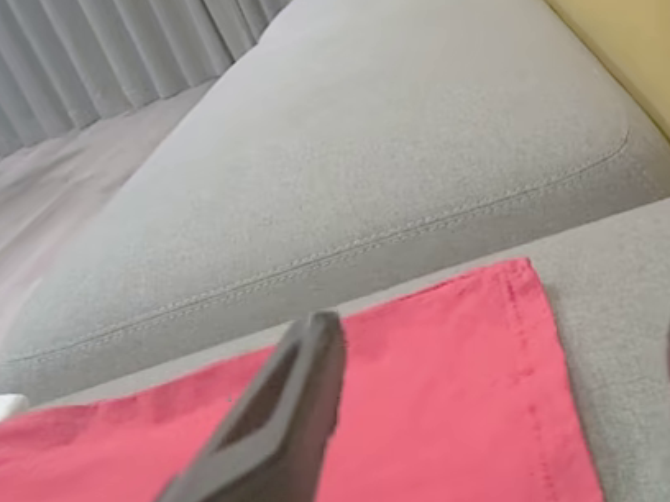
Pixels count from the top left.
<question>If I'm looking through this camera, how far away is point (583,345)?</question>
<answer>I'd estimate 27.3 centimetres.</answer>
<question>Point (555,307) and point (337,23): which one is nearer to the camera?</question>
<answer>Point (555,307) is the nearer one.</answer>
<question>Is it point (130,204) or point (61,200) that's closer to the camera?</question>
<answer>It looks like point (130,204) is nearer.</answer>
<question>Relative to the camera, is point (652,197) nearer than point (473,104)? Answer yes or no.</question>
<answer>yes</answer>
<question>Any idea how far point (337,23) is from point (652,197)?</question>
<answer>It comes to 84.0 centimetres.</answer>
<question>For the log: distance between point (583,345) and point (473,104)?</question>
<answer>42.7 centimetres or so.</answer>
